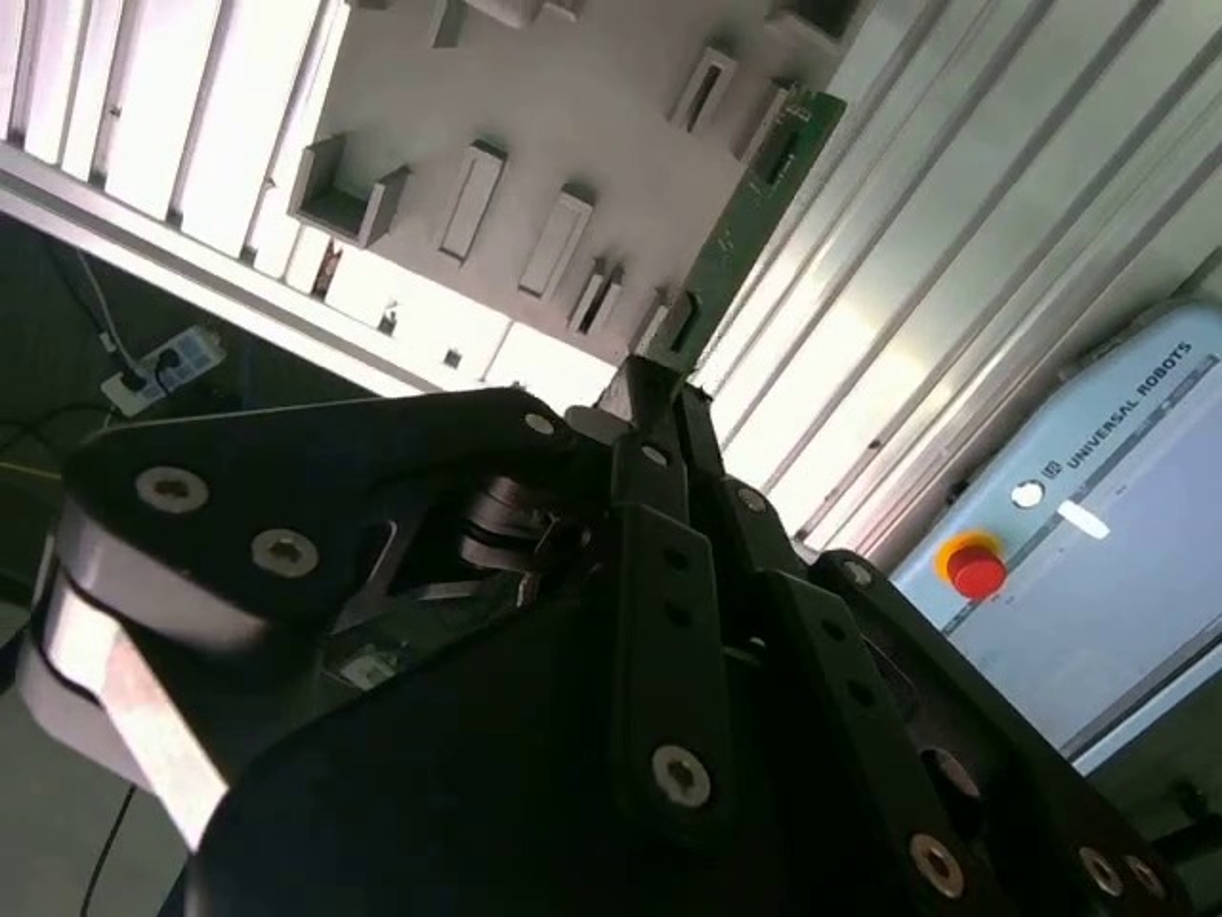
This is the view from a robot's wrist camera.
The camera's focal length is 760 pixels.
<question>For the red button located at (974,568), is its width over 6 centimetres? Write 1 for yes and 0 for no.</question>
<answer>0</answer>
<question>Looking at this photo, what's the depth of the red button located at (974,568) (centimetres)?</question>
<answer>Around 41.2 centimetres</answer>
